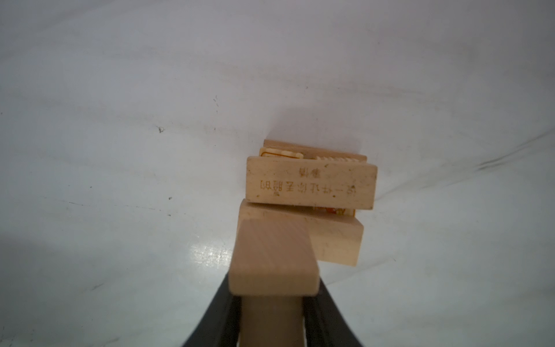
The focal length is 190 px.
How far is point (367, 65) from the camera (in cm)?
14.4
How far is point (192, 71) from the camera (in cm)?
14.8
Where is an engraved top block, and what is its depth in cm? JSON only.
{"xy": [311, 182], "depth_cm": 11.3}
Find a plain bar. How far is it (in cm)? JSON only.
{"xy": [273, 258], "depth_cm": 6.8}
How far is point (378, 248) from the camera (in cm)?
16.3
